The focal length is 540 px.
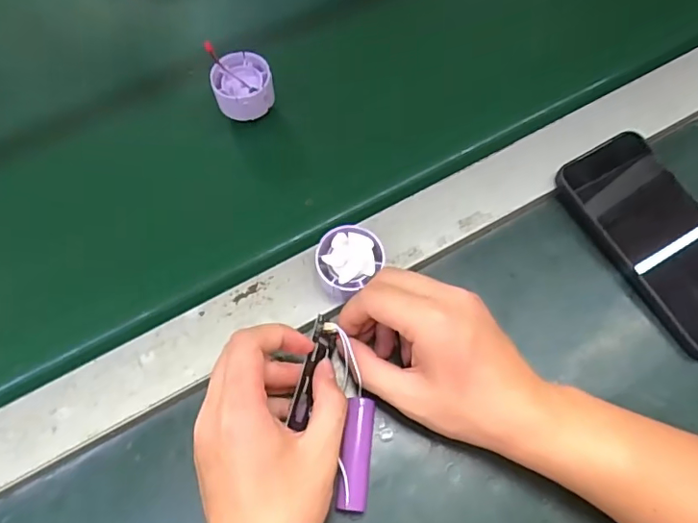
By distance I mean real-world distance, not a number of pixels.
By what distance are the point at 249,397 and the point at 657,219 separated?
313 millimetres

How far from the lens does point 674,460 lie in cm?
29.2

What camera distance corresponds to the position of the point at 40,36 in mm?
489

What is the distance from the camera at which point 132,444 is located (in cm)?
34.1

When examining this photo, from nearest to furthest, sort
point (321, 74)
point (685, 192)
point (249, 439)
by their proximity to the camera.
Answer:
point (249, 439) → point (685, 192) → point (321, 74)

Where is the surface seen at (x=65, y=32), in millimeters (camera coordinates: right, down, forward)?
(-259, -210, 491)

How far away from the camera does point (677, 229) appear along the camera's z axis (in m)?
0.384

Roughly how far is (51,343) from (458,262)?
301mm

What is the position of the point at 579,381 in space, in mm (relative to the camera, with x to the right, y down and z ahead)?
(159, 83, 369)

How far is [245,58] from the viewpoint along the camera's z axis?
1.385ft

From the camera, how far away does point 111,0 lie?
497mm

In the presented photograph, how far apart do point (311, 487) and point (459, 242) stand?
0.198m

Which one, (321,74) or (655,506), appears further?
(321,74)

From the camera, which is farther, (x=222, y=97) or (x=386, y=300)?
(x=222, y=97)

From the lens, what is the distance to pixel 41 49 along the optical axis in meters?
0.485

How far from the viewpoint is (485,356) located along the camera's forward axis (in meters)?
0.307

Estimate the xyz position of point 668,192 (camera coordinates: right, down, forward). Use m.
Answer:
(0.237, -0.051, 0.397)

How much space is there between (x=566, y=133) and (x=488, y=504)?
0.277 meters

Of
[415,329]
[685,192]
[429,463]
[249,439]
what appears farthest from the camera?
[685,192]

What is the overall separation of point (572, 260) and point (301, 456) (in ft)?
0.779

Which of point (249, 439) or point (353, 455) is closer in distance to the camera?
point (249, 439)

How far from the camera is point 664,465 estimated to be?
29.0 centimetres

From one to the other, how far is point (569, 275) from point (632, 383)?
0.272 feet
